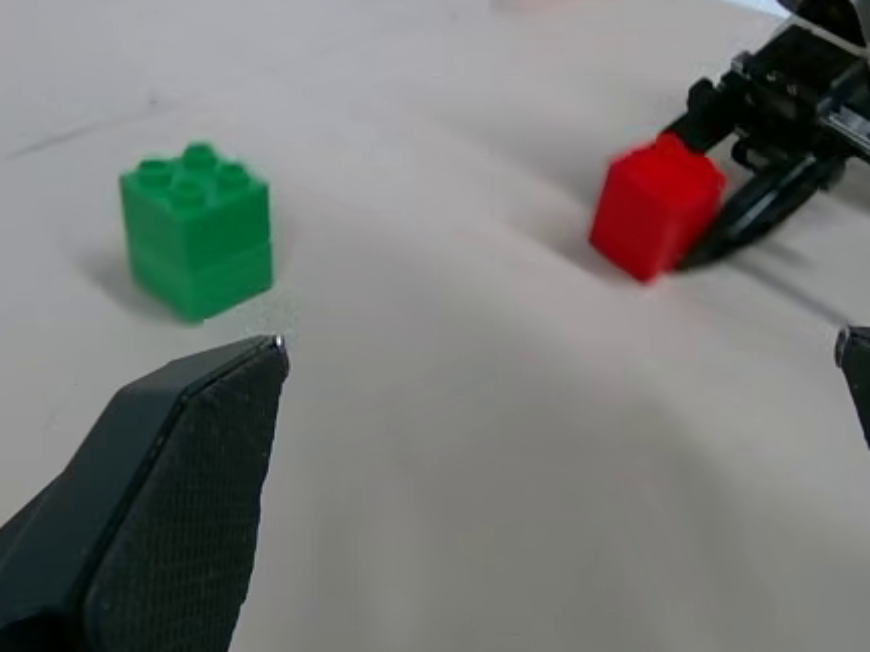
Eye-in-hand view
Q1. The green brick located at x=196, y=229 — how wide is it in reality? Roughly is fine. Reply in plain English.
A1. The real-world width of the green brick located at x=196, y=229 is close to 0.04 metres.

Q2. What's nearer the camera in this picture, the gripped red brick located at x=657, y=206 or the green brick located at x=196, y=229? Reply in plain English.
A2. The gripped red brick located at x=657, y=206 and the green brick located at x=196, y=229 differ in depth, and the closer of them is the green brick.

